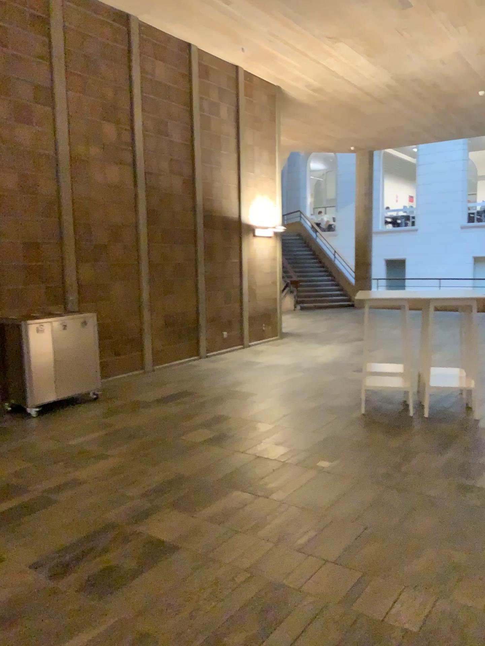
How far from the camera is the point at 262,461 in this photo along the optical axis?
4152mm

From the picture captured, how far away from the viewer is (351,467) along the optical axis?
4004 mm

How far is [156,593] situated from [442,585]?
4.43 feet

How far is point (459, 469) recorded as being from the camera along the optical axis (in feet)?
12.8

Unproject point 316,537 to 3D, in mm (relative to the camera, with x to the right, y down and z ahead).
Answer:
(404, 1210, 3021)

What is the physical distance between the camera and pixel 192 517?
329 centimetres

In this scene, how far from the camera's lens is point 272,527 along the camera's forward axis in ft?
10.3

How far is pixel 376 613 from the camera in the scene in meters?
2.38

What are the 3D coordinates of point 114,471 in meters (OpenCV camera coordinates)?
(-0.96, 1.12, 4.01)

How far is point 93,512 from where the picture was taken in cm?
338

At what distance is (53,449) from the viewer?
4.50 m

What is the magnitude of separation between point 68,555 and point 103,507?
1.82ft

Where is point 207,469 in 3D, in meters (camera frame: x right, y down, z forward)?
(-0.27, 1.11, 4.03)

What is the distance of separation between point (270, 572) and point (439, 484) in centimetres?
154

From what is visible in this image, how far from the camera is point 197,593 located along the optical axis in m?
2.55
